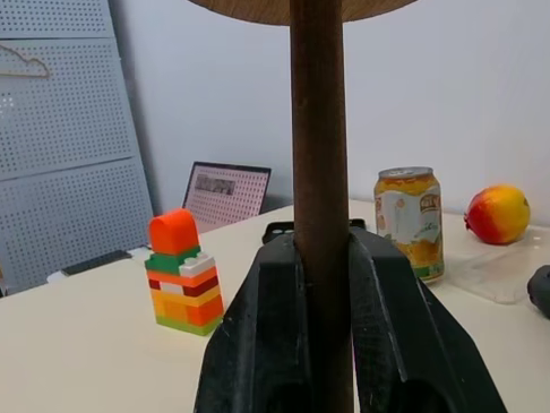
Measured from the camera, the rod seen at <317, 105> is 9.2 cm away.
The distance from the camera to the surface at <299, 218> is 9.3 cm.
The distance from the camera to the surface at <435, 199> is 44.2 cm.
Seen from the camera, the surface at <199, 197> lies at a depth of 108.0 cm.
